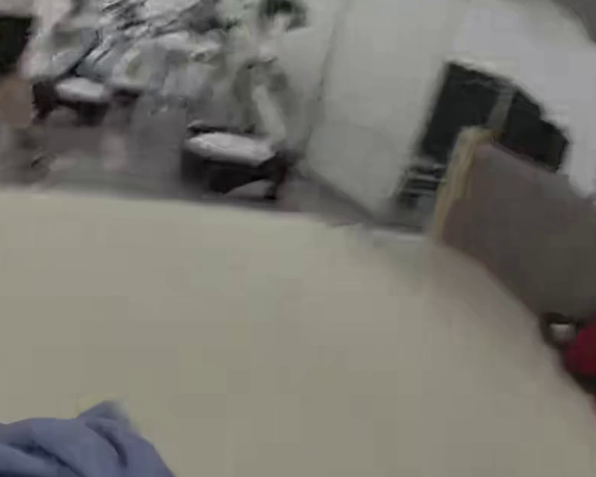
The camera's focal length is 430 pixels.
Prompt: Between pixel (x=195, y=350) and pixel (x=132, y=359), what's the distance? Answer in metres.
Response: 0.086

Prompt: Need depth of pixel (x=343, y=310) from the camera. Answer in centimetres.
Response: 75.4

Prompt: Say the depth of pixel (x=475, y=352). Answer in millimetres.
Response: 812

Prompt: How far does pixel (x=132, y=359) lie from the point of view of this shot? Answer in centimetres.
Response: 44.7

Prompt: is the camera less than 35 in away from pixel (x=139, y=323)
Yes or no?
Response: Yes.

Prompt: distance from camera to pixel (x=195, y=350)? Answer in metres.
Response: 0.508

